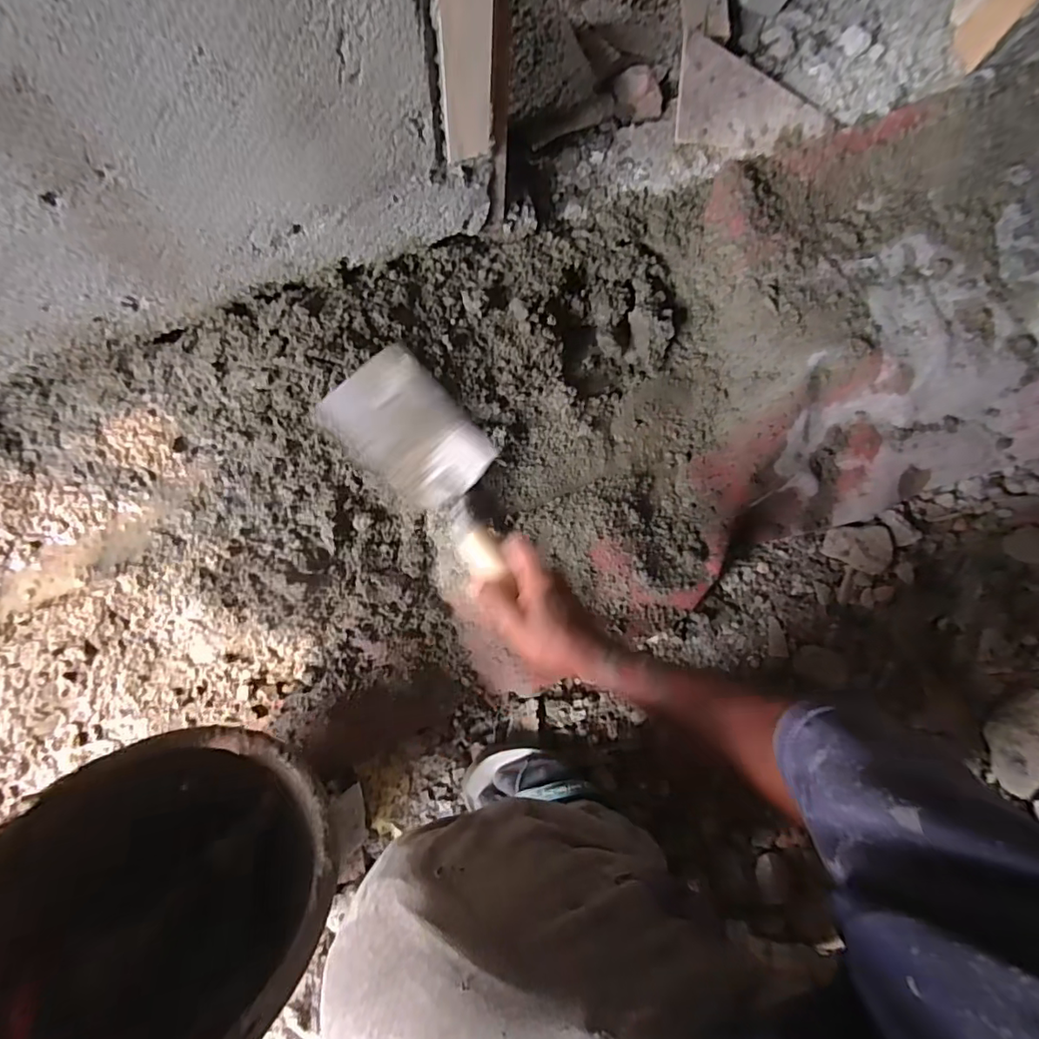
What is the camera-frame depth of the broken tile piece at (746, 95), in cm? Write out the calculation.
Edges: (684, 42), (829, 129)
Real span across the line of sight ≈ 24.4 cm
Apparent span = √((829 − 684)² + (129 − 42)²) = 169 px
Focal length ≈ 540 px
Distance from the camera = focal length × real span / apparent span = 540 × 24.4 / 169 = 78.0 cm
